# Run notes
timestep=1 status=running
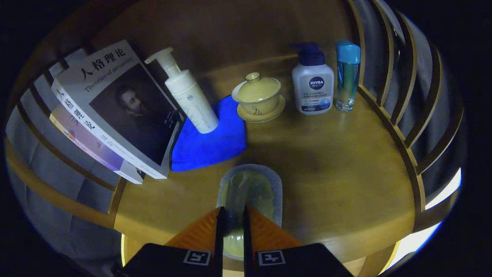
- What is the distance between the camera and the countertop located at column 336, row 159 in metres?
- about 0.192m
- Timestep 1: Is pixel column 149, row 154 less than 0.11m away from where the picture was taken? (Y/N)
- N
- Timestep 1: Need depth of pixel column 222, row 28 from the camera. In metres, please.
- about 0.206m
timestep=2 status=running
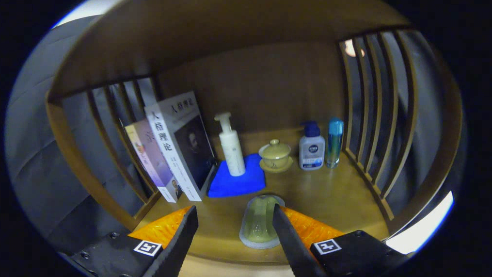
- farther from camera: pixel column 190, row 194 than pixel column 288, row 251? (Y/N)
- Y
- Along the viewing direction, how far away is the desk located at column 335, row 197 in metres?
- about 0.271m
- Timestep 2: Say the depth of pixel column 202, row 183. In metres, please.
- about 0.352m
